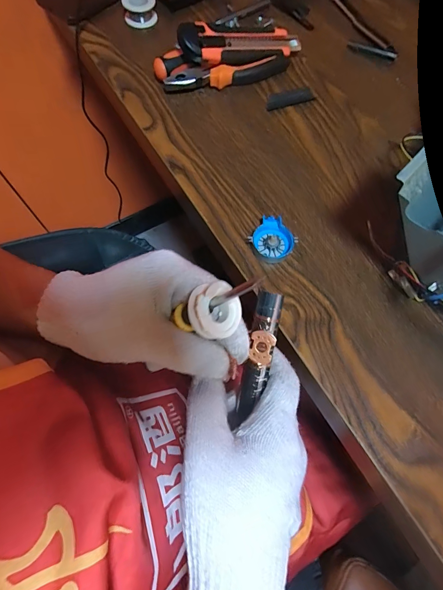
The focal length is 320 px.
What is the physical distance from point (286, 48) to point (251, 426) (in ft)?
1.406

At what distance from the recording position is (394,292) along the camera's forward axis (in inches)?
11.99

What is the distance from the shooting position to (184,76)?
37.3 centimetres

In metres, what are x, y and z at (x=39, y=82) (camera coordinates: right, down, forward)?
(-0.348, -0.405, 0.616)

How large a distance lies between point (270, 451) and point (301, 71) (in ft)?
1.431

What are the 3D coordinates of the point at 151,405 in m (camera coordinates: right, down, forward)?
(-0.064, 0.102, 0.297)

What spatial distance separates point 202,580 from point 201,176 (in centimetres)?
33.6

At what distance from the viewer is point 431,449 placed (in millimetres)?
256

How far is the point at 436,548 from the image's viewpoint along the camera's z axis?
23.3 cm

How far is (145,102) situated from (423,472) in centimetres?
46.3

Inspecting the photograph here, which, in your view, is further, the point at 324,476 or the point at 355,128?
the point at 324,476

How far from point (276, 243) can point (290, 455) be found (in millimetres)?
184

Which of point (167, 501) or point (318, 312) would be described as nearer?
point (167, 501)

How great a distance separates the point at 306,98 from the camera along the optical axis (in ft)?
1.261

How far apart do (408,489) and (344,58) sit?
49.3 cm

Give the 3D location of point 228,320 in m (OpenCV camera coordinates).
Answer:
(0.005, 0.016, 0.202)

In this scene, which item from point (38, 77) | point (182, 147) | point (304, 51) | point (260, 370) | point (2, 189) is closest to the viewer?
point (260, 370)

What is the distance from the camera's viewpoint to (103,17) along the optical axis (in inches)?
17.39

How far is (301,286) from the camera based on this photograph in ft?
1.004

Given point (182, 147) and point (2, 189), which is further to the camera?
point (2, 189)

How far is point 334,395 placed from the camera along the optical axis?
269 millimetres

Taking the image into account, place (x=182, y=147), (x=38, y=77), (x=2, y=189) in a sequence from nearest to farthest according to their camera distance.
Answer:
(x=182, y=147) < (x=38, y=77) < (x=2, y=189)

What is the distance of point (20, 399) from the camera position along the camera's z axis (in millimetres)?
190
